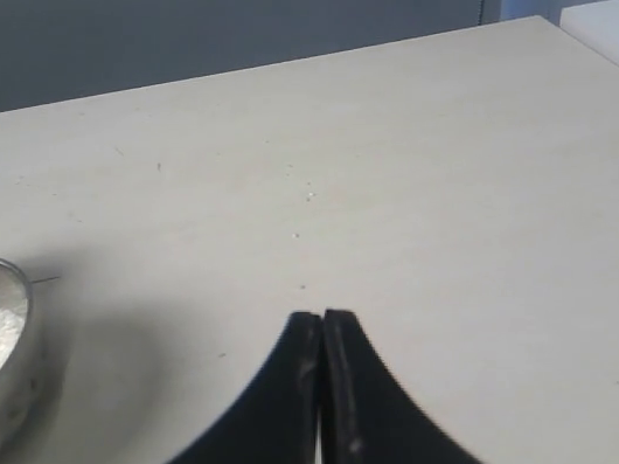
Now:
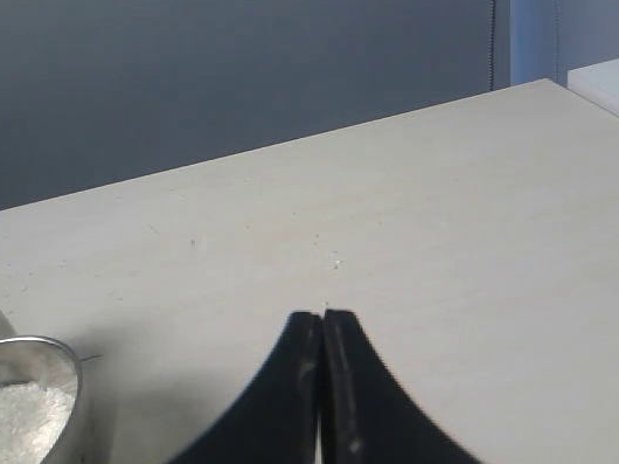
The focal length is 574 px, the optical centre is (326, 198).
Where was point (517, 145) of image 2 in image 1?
[504, 83]
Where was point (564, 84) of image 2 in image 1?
[556, 22]
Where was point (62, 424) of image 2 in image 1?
[10, 348]
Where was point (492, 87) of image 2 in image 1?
[481, 20]
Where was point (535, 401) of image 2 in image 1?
[504, 343]
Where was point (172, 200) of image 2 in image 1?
[138, 120]
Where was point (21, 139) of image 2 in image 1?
out of view
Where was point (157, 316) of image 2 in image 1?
[118, 240]
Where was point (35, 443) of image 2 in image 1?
out of view
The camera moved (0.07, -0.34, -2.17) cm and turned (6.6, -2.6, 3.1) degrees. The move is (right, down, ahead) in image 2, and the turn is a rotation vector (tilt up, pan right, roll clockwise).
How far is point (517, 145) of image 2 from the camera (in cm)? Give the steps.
In image 1: (504, 83)
Lens distortion: small
With the camera's turn undone = (504, 83) rotated by (-6.6, 2.6, -3.1) degrees = (525, 139)
Disparity in x = 525 - 517 = 8 px, too small to triangulate
Depth by eye ≈ 59.1 cm
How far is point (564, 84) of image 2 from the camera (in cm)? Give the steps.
In image 1: (556, 22)
Lens distortion: small
With the camera's turn undone = (556, 22) rotated by (-6.6, 2.6, -3.1) degrees = (571, 77)
Disparity in x = 571 - 564 = 7 px, too small to triangulate
Depth by eye ≈ 97.5 cm
